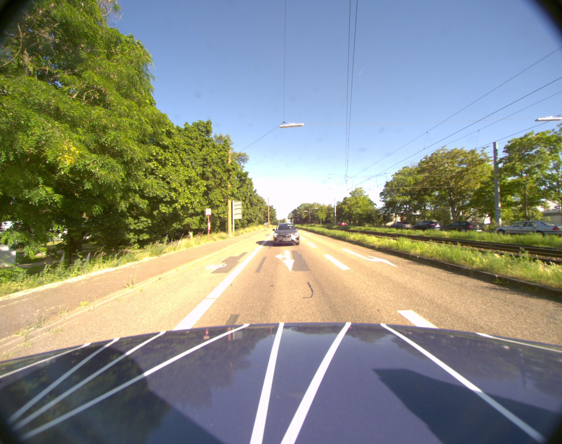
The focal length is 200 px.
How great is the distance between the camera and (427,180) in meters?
32.6

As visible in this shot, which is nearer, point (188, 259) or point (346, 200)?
point (188, 259)

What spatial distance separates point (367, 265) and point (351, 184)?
19.7 metres

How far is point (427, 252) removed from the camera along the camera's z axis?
24.6 feet

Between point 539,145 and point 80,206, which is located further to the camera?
point 539,145

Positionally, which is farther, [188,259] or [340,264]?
[188,259]

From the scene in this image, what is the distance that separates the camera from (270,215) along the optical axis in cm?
7875

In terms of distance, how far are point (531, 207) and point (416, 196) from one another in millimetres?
28545

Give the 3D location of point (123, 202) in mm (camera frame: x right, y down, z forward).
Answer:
(-5425, -739, 6736)

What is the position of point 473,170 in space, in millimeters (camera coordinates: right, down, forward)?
(29850, -8375, 30748)

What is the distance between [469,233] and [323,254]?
1251cm

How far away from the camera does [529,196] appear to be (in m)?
22.9

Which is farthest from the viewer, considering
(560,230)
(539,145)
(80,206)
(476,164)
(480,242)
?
(476,164)

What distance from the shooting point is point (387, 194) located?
42.0 m

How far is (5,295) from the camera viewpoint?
4688mm

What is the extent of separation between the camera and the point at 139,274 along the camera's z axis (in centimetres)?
692

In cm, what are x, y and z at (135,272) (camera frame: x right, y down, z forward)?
(-539, 176, 724)

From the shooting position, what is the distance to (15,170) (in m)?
4.95

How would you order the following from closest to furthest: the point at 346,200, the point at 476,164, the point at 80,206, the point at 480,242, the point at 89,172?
the point at 89,172 → the point at 80,206 → the point at 480,242 → the point at 476,164 → the point at 346,200

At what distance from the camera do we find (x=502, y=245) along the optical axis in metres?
11.4

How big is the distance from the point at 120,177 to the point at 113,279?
3338 mm

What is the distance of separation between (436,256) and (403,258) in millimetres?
1278

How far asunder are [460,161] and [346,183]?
17.9 metres
